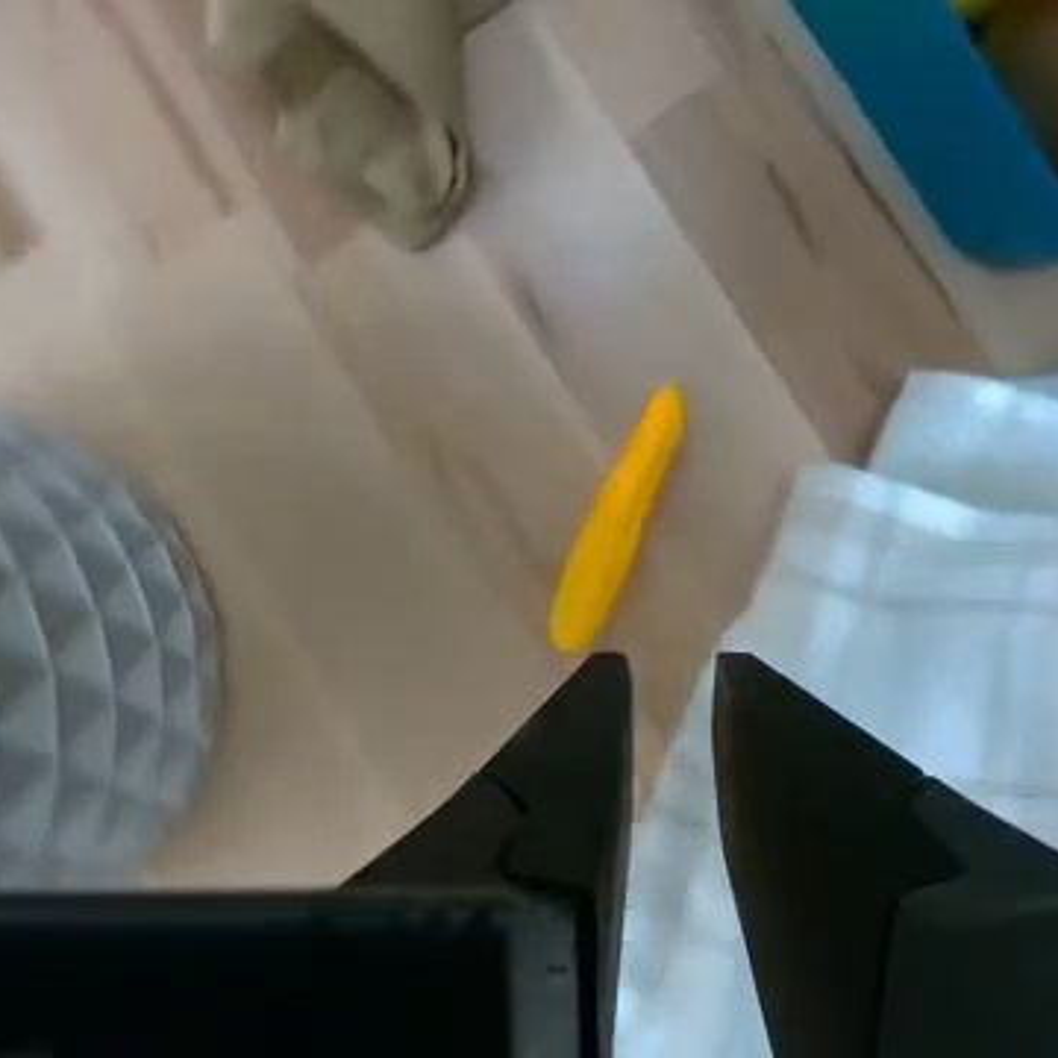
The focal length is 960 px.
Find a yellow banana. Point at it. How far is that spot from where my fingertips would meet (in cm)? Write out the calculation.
Where the fingertips would meet: at (688, 704), depth: about 11.0 cm
Yellow banana: at (618, 515), depth: about 22.0 cm
Ahead = object depth - fingertip depth = 22.0 - 11.0 = 11.0 cm
Right of the fingertips: about -0.6 cm
Down from the fingertips: about -2.4 cm
Distance = sqrt(ahead^2 + right^2 + down^2) = sqrt(11.0^2 + (-0.6)^2 + (-2.4)^2) = 11.3 cm
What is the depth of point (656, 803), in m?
0.226
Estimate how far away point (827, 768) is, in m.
0.076
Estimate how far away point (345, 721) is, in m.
0.237
